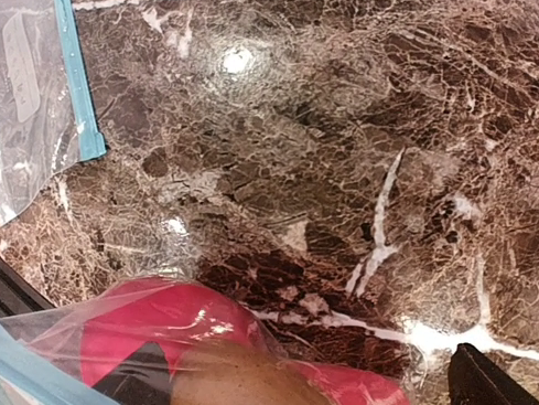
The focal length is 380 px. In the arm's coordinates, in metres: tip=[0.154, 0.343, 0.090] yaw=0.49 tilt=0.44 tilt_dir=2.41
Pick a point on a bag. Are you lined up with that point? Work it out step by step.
Bag: at (28, 84)
Where the gripper would land: (337, 280)
Error right in the picture ≈ -0.216 m
Error up in the picture ≈ 0.114 m
Picture right, in the arm's axes = (cos(yaw), sin(yaw)) = (cos(0.49), sin(0.49)) = (0.882, 0.471)
Picture up, in the arm's axes = (-sin(yaw), cos(yaw)) = (-0.471, 0.882)
Move = error right * picture right + error up * picture up = -0.216 * (0.882, 0.471) + 0.114 * (-0.471, 0.882) = (-0.244, -0.001) m
Target = tip + move = (0.154, 0.343) + (-0.244, -0.001) = (-0.090, 0.342) m
Length of the move = sqrt((-0.244)^2 + (-0.001)^2) = 0.244 m
Lined up (within 0.02 m)? 0.244 >= 0.02, so no
